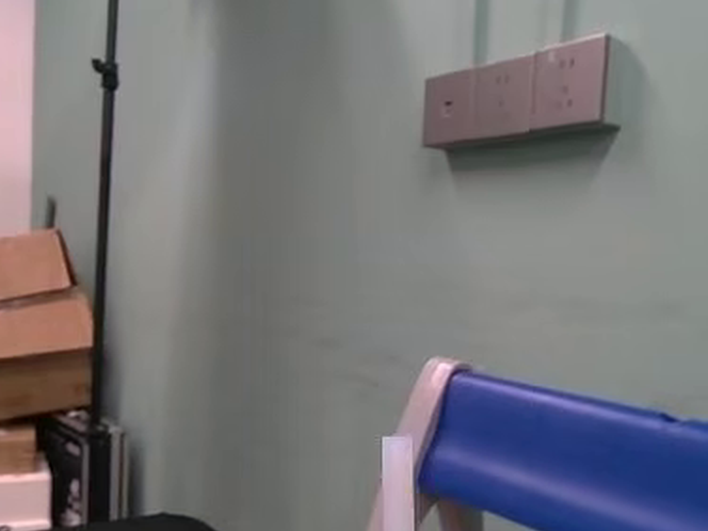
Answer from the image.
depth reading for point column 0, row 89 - 2.6 m
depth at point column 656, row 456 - 0.3 m
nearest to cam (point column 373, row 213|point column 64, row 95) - point column 373, row 213
